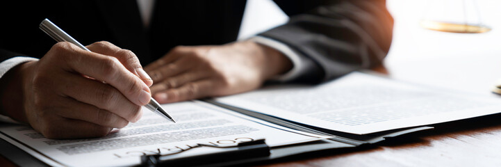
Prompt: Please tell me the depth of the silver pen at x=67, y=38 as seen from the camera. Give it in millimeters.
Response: 552

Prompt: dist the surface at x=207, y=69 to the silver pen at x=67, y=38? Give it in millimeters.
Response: 207

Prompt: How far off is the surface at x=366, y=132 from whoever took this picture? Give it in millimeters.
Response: 549

